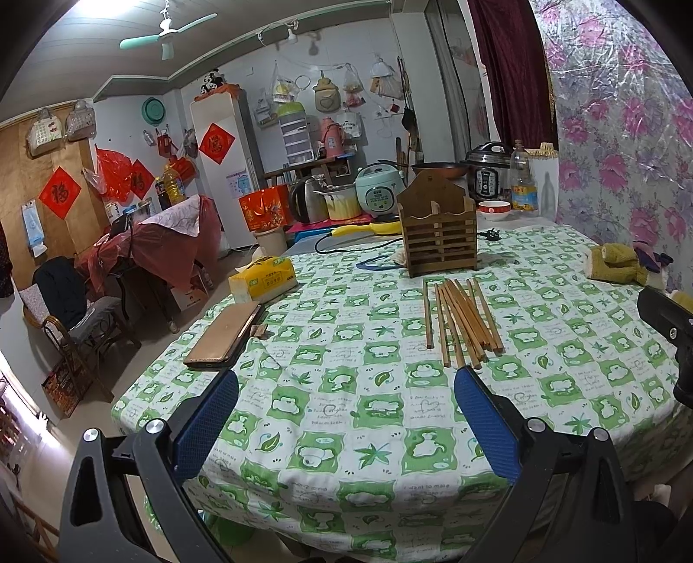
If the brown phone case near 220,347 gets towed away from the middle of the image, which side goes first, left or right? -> left
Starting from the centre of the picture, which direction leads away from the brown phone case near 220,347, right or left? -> right
